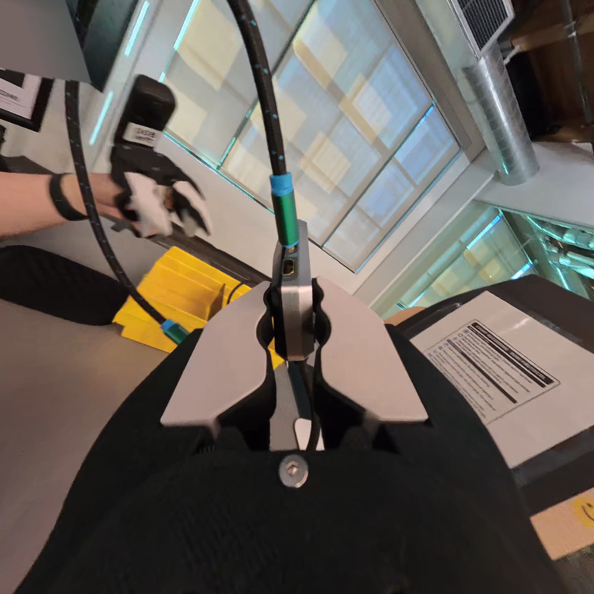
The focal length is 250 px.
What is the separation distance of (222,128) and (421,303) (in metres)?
3.98

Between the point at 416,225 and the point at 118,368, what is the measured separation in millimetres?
3804

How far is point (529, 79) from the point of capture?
99.76 inches

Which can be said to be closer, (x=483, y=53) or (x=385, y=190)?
(x=483, y=53)

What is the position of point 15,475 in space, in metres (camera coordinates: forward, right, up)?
(0.228, -0.258, -0.164)

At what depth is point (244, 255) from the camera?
310.5cm

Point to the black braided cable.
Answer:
(257, 80)

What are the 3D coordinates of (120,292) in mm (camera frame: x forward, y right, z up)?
(461, -327, 8)

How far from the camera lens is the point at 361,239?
3.48 m

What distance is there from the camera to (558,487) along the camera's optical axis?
0.831 ft

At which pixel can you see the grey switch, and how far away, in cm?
(294, 321), 11.2 cm

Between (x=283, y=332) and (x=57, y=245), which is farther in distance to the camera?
(x=57, y=245)

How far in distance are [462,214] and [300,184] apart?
7.274ft

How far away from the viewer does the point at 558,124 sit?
2702 mm

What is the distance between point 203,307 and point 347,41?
10.033 feet

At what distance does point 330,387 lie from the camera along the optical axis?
7.1 cm

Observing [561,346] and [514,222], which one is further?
[514,222]

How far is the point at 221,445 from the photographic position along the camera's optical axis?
0.06 meters

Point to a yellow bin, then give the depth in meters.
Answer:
[180,299], 0.582 meters

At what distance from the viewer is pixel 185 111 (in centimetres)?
230.9
